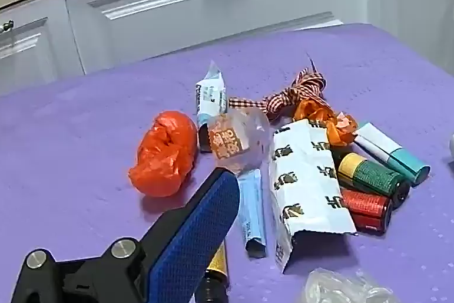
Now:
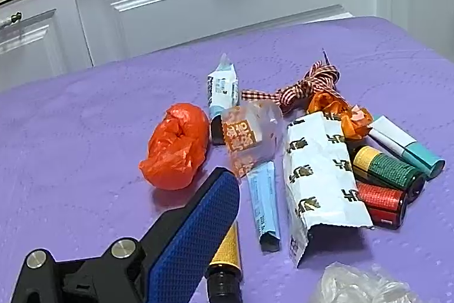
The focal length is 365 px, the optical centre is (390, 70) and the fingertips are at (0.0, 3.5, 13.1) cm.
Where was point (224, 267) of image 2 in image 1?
[210, 273]
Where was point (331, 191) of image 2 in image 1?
[315, 198]
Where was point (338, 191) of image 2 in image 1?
[322, 197]
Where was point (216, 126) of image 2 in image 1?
[203, 134]
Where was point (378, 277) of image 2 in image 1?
[362, 283]
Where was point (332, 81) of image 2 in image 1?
[319, 89]
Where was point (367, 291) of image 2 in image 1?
[351, 296]
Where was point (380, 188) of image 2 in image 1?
[364, 194]
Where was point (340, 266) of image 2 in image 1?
[324, 271]
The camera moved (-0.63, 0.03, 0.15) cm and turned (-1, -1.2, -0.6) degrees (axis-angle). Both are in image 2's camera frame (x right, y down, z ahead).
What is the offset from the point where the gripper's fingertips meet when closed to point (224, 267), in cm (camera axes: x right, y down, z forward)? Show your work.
In image 1: (210, 273)
Lens distortion: too large to triangulate
Depth ≈ 17.2 cm
Right of the camera ≈ -9.6 cm
Down from the camera ≈ 11.3 cm
Offset = (right, down, depth) − fingertips = (-9.6, 11.3, 17.2) − (0.0, 3.5, 13.1) = (-9.6, 7.8, 4.1) cm
Between the fingers? no
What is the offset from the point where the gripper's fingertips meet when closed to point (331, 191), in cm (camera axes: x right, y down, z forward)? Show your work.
In image 1: (315, 198)
Lens distortion: small
Without the rotation = (315, 198) rotated by (1, 1.2, 0.6) degrees = (322, 190)
Parallax in x = 322 − 331 = -9 px, too small to triangulate
Depth ≈ 20.8 cm
Right of the camera ≈ -3.6 cm
Down from the camera ≈ 7.3 cm
Offset = (right, down, depth) − fingertips = (-3.6, 7.3, 20.8) − (0.0, 3.5, 13.1) = (-3.6, 3.8, 7.7) cm
Between the fingers? no
